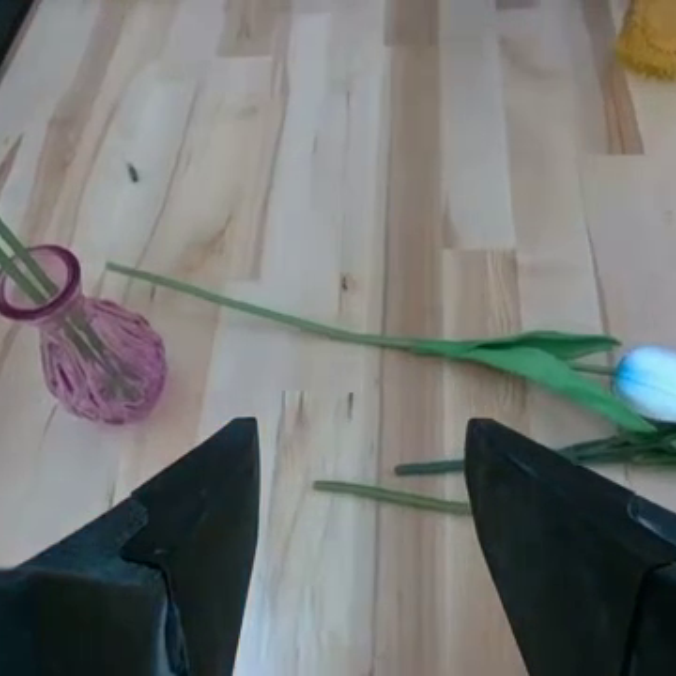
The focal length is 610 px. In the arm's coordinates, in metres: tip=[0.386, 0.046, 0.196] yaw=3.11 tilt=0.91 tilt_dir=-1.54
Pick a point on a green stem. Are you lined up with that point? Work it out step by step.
Green stem: at (378, 494)
Going straight down, the gripper lands at: (367, 617)
Offset right in the image ≈ 0.009 m
Offset up in the image ≈ 0.056 m
Image right, in the arm's axes = (cos(yaw), sin(yaw)) = (cos(3.11), sin(3.11)) = (-1.000, 0.032)
Image up, in the arm's axes = (-sin(yaw), cos(yaw)) = (-0.032, -1.000)
Move = offset right × image right + offset up × image up = 0.009 × (-1.000, 0.032) + 0.056 × (-0.032, -1.000) = (-0.011, -0.056) m
Target = tip + move = (0.386, 0.046) + (-0.011, -0.056) = (0.375, -0.010) m
Length of the move = √((-0.011)² + (-0.056)²) = 0.057 m
Lined up (within 0.02 m)? 0.057 ≥ 0.02, so no
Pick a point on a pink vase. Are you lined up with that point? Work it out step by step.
Pink vase: at (102, 363)
Going straight down, the gripper lands at: (367, 617)
Offset right in the image ≈ -0.118 m
Offset up in the image ≈ 0.103 m
Image right, in the arm's axes = (cos(yaw), sin(yaw)) = (cos(3.11), sin(3.11)) = (-1.000, 0.032)
Image up, in the arm's axes = (-sin(yaw), cos(yaw)) = (-0.032, -1.000)
Move = offset right × image right + offset up × image up = -0.118 × (-1.000, 0.032) + 0.103 × (-0.032, -1.000) = (0.115, -0.107) m
Target = tip + move = (0.386, 0.046) + (0.115, -0.107) = (0.501, -0.061) m
Length of the move = √(0.115² + (-0.107)²) = 0.157 m
Lined up (within 0.02 m)? 0.157 ≥ 0.02, so no
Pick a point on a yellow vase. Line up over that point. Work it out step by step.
Yellow vase: at (669, 36)
Going straight down, the gripper lands at: (367, 617)
Offset right in the image ≈ 0.222 m
Offset up in the image ≈ 0.347 m
Image right, in the arm's axes = (cos(yaw), sin(yaw)) = (cos(3.11), sin(3.11)) = (-1.000, 0.032)
Image up, in the arm's axes = (-sin(yaw), cos(yaw)) = (-0.032, -1.000)
Move = offset right × image right + offset up × image up = 0.222 × (-1.000, 0.032) + 0.347 × (-0.032, -1.000) = (-0.233, -0.340) m
Target = tip + move = (0.386, 0.046) + (-0.233, -0.340) = (0.153, -0.294) m
Length of the move = √((-0.233)² + (-0.340)²) = 0.412 m
Lined up already (within 0.02 m)? 0.412 ≥ 0.02, so no
